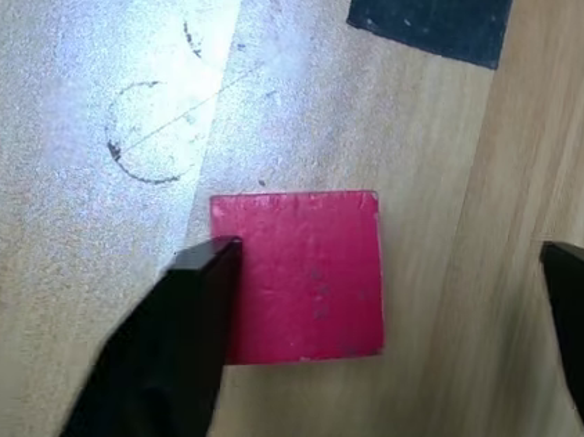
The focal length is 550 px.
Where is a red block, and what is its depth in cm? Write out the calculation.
Pixel: (312, 295)
Edge pixels: (293, 194), (301, 360)
Apparent span = √((301 − 293)² + (360 − 194)²) = 166 px
Actual span ≈ 4.1 cm
Distance from the camera = focal length × actual span / apparent span = 550 × 4.1 / 166 = 13.6 cm
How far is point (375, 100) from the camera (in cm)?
16.0
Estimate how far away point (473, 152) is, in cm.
16.2
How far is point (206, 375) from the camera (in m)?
0.102
